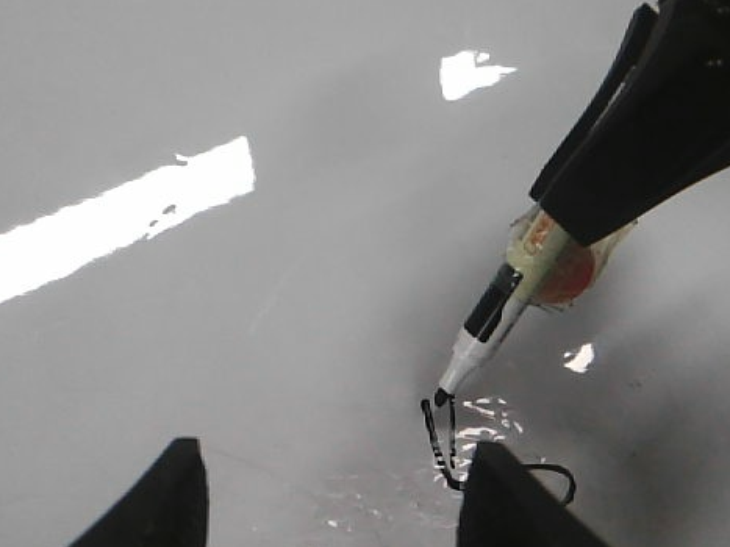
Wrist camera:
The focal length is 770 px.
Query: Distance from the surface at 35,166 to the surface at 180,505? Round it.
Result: About 19 cm.
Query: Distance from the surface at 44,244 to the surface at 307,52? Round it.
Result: About 14 cm.
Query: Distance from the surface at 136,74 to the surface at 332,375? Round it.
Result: About 13 cm.
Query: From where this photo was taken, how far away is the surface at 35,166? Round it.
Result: The camera is 25 cm from the surface at 35,166.
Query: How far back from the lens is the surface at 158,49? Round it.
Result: Approximately 30 cm.
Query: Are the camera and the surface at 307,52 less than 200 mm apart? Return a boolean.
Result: False
